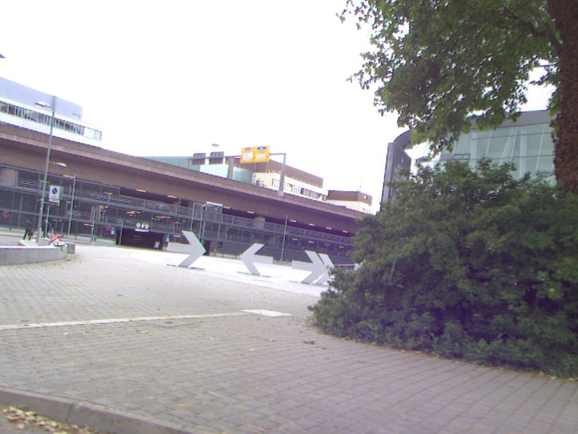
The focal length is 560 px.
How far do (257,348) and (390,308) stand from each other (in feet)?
12.4

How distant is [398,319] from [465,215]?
7.45 feet

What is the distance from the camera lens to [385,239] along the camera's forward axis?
12.2 meters

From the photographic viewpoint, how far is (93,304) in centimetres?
1096

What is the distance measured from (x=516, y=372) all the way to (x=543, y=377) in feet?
1.27

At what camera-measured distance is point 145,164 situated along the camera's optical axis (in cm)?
7911

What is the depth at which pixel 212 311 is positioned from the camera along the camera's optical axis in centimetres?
1182

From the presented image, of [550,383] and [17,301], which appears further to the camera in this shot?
[17,301]

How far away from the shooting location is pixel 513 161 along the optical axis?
10.5 m

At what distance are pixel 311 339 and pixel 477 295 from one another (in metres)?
3.26

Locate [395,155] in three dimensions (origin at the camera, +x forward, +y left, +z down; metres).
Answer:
(23.51, -4.52, -2.47)

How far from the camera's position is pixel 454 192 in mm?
11368

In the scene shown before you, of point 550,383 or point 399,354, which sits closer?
point 550,383

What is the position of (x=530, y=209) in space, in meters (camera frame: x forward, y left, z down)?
(9.98, -4.43, -0.13)

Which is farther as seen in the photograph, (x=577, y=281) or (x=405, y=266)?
(x=405, y=266)

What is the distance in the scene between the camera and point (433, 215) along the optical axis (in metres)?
10.9

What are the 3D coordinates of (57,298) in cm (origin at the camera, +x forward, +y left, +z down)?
(1130, 458, 157)

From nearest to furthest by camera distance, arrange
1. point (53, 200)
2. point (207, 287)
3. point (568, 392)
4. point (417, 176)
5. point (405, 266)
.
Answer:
point (568, 392) → point (405, 266) → point (417, 176) → point (207, 287) → point (53, 200)

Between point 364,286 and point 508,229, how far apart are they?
2.86 m

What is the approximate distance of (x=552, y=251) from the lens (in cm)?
973

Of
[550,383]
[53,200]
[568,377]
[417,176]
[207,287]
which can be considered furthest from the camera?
[53,200]

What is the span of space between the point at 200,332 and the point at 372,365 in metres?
2.89

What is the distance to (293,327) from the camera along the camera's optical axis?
10653 mm
